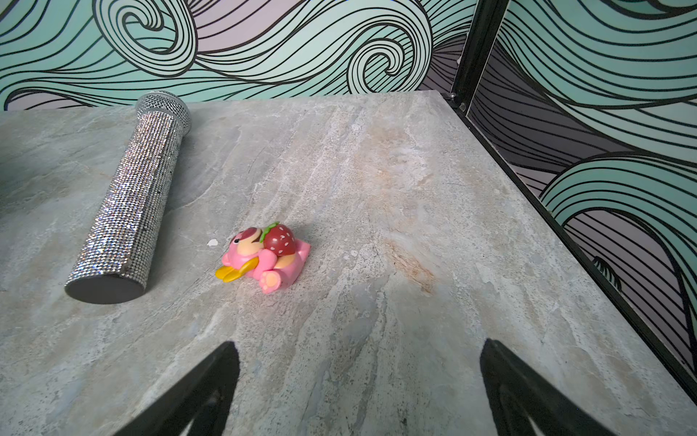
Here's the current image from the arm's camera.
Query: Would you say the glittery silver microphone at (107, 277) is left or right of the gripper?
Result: Left
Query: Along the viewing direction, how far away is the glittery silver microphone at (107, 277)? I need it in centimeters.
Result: 16.4 cm
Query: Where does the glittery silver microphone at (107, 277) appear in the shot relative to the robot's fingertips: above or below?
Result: Above
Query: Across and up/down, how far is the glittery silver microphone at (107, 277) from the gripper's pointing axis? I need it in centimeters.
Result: Left: 16.5 cm and down: 2.0 cm
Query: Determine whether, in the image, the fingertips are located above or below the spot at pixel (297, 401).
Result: Above
